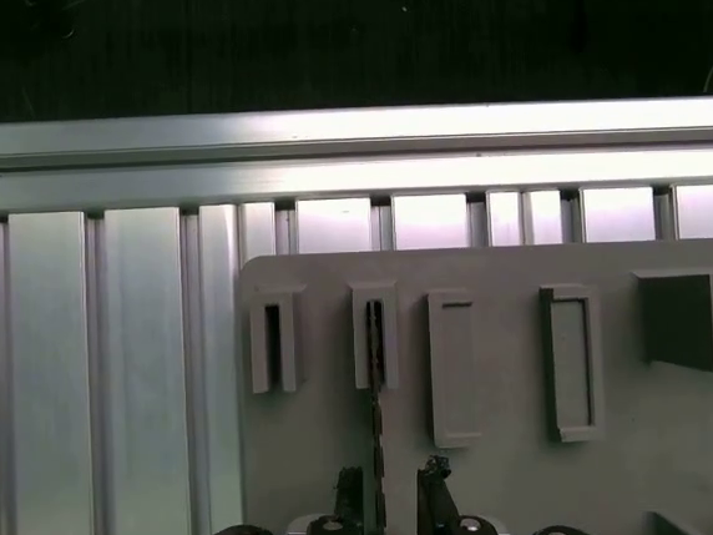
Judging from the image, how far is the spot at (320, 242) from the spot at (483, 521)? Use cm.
12.2
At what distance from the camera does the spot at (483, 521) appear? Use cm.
11.6
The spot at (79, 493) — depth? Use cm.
19.9
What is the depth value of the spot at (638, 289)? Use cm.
19.9
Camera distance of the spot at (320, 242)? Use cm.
20.4
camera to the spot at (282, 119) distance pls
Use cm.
20.5
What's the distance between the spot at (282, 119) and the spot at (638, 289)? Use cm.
16.1
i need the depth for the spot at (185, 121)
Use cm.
20.5
